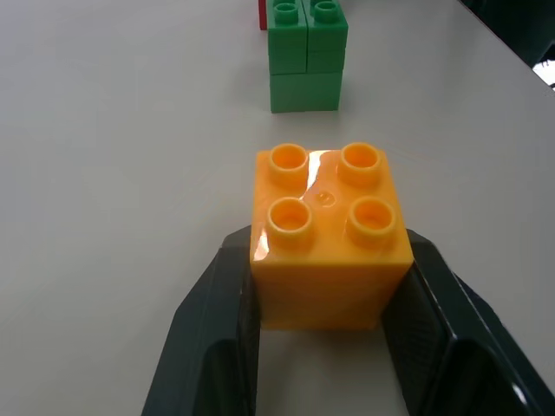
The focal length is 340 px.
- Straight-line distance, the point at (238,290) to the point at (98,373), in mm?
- About 52 mm apart.
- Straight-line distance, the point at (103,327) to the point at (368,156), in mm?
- About 84 mm apart.
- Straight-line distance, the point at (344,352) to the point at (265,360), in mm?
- About 19 mm apart.
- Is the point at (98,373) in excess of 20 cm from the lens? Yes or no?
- No.
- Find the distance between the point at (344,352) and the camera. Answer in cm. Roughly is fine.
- I'd estimate 8 cm.
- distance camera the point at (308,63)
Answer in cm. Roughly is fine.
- It's 14 cm away.
